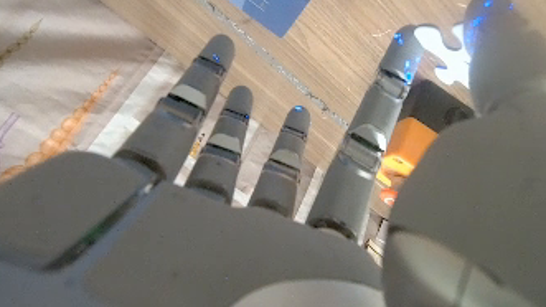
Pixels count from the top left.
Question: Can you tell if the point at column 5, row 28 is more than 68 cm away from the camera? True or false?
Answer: False

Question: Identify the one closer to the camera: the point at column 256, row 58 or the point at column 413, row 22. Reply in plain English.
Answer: In the comparison between the point at column 256, row 58 and the point at column 413, row 22, the closer to the camera is the point at column 413, row 22.

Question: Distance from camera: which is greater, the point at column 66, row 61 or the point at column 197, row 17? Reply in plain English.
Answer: Of the point at column 66, row 61 and the point at column 197, row 17, the more distant from the viewpoint is the point at column 66, row 61.

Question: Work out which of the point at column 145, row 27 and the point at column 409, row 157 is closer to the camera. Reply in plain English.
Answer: The nearer to the camera, of the point at column 145, row 27 and the point at column 409, row 157, is the point at column 409, row 157.

